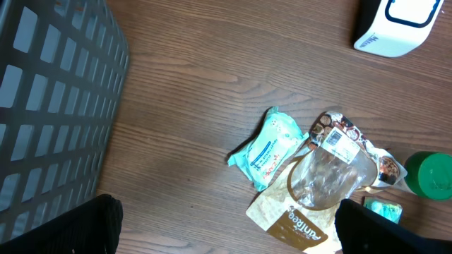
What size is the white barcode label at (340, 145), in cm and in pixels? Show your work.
Real size: about 4.9 cm
Edge pixels: (328, 136), (355, 156)
Size in pixels = sqrt((355 - 328)^2 + (156 - 136)^2) = 34 px
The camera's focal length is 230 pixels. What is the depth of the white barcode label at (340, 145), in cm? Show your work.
Distance from the camera = focal length * real size / size in pixels = 230 * 4.9 / 34 = 33.1 cm
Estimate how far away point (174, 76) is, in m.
0.380
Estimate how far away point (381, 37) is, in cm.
35.3
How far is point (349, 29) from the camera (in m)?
0.404
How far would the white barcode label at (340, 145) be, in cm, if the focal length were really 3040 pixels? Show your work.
Distance from the camera = focal length * real size / size in pixels = 3040 * 4.9 / 34 = 438.1 cm
